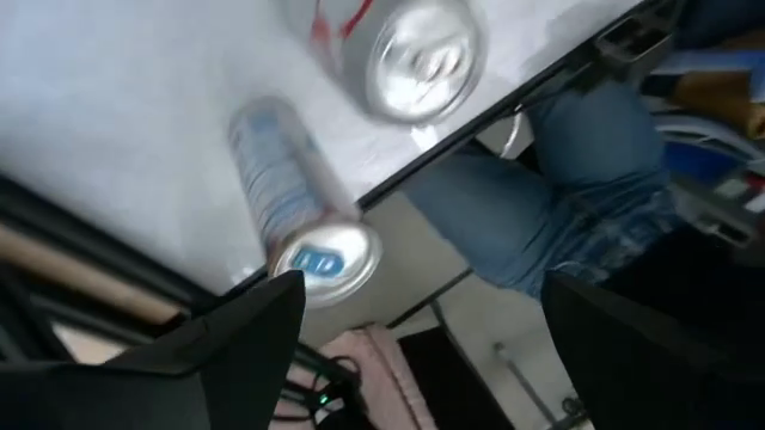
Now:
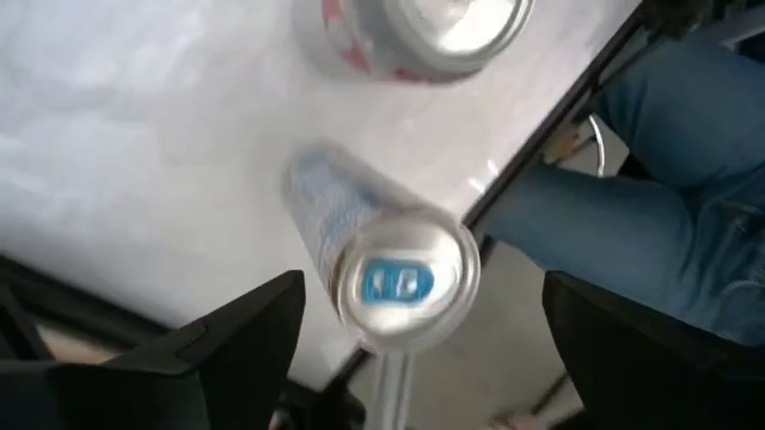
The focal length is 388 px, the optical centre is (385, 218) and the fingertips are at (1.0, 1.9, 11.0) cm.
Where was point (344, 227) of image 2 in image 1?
[289, 217]
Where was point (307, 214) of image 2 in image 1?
[254, 179]
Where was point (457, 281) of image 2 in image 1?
[360, 265]
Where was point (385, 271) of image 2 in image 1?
[312, 255]
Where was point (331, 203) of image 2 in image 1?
[280, 184]
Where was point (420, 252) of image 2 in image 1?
[339, 246]
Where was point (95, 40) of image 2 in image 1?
out of view
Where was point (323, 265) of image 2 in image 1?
[264, 235]
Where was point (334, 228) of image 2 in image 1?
[280, 212]
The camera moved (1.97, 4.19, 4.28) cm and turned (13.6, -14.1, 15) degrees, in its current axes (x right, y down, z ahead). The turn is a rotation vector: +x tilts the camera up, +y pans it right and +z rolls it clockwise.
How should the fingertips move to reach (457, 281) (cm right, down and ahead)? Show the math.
In image 1: (360, 265)
Lens distortion: small
With the camera's turn undone = (360, 265) rotated by (-13.6, 14.1, -15) degrees = (484, 357)
Parallax in y = 357 − 281 = 76 px
Pixels from centre = 357 − 218 = 139 px
Depth = (focal length × move down − pixels from centre × move ahead) ÷ parallax = (388 × 4.19 − 139 × 4.28) ÷ 76 = (1625.72 − 594.92) ÷ 76 = 1030.8 ÷ 76 = 13.6 cm
Right of the camera = (x − centre x) × depth ÷ focal length = (457 − 385) × 13.6 ÷ 388 = 2.5 cm
Down from the camera = (y − centre y) × depth ÷ focal length = (281 − 218) × 13.6 ÷ 388 = 2.2 cm
From the fingertips = (right, down, depth) − fingertips = (2.5, 2.2, 13.6) − (1.0, 1.9, 11.0) = (1.5, 0.3, 2.6) cm
Between the fingers? no
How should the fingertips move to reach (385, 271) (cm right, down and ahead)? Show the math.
In image 1: (312, 255)
Lens distortion: small
With the camera's turn undone = (312, 255) rotated by (-13.6, 14.1, -15) degrees = (431, 356)
Parallax in y = 356 − 271 = 85 px
Pixels from centre = 356 − 218 = 138 px
Depth = (focal length × move down − pixels from centre × move ahead) ÷ parallax = (388 × 4.19 − 138 × 4.28) ÷ 85 = (1625.72 − 590.64) ÷ 85 = 1035.08 ÷ 85 = 12.2 cm
Right of the camera = (x − centre x) × depth ÷ focal length = (385 − 385) × 12.2 ÷ 388 = 0.0 cm
Down from the camera = (y − centre y) × depth ÷ focal length = (271 − 218) × 12.2 ÷ 388 = 1.7 cm
From the fingertips = (right, down, depth) − fingertips = (0.0, 1.7, 12.2) − (1.0, 1.9, 11.0) = (-1.0, -0.2, 1.2) cm
Between the fingers? maybe
